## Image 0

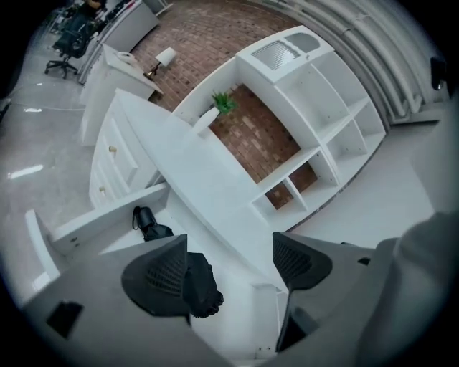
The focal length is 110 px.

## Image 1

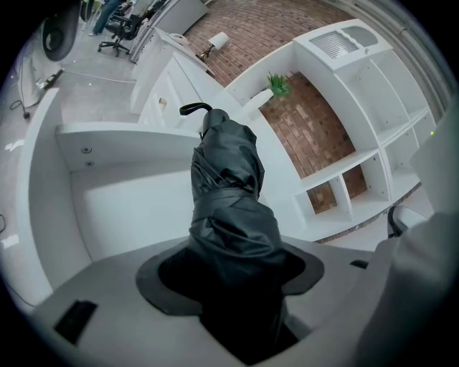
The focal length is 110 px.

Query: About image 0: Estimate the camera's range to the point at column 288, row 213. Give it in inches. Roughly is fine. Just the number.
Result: 26
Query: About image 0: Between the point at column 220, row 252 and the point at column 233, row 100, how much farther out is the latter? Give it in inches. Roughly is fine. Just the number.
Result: 18
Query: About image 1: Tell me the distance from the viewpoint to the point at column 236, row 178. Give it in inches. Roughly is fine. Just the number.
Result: 4
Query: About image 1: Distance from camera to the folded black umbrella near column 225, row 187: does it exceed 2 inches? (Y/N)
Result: Y
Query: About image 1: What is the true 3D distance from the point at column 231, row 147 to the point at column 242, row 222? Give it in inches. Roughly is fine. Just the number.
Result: 3
